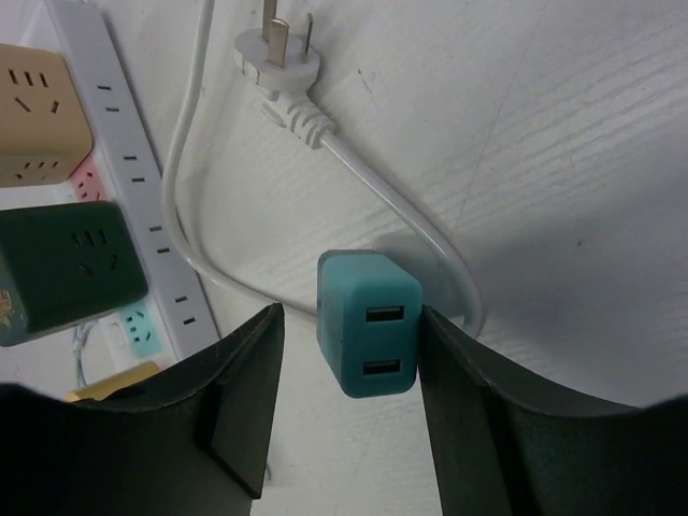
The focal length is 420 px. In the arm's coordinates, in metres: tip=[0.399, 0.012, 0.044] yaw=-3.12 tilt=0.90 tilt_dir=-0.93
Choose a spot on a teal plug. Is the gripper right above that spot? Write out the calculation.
Teal plug: pixel (369, 298)
Going straight down, the gripper lands at: (348, 315)
Offset right in the image ≈ 0.017 m
Offset up in the image ≈ 0.013 m
Image right, in the arm's axes = (cos(yaw), sin(yaw)) = (cos(-3.12), sin(-3.12)) = (-1.000, -0.022)
Image up, in the arm's axes = (-sin(yaw), cos(yaw)) = (0.022, -1.000)
Move = offset right · image right + offset up · image up = 0.017 · (-1.000, -0.022) + 0.013 · (0.022, -1.000) = (-0.017, -0.013) m
Target = tip + move = (0.399, 0.012) + (-0.017, -0.013) = (0.382, -0.001) m
Length of the move = √((-0.017)² + (-0.013)²) = 0.021 m
Lined up (within 0.02 m)? 0.021 ≥ 0.02, so no
